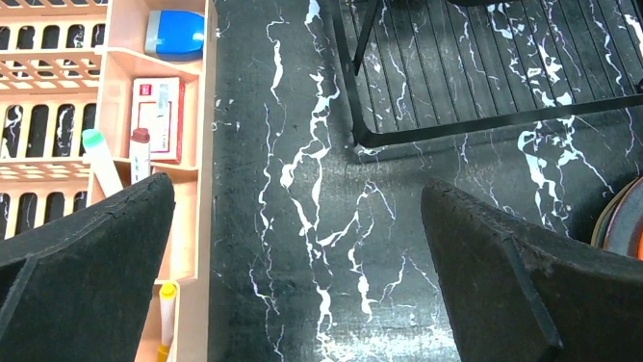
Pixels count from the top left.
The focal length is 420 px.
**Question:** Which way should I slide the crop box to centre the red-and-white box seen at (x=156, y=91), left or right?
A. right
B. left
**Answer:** B

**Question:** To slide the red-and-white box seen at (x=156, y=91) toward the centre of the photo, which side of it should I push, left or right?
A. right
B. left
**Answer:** B

